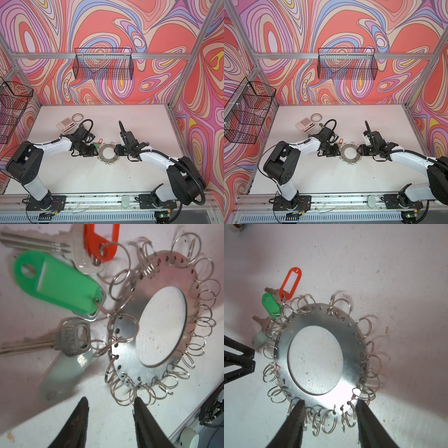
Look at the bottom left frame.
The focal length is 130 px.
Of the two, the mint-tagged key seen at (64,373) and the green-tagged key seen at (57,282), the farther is the mint-tagged key.
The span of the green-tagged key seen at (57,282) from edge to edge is 0.9 inches.
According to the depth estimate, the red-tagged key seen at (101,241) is 3.0 inches from the camera.
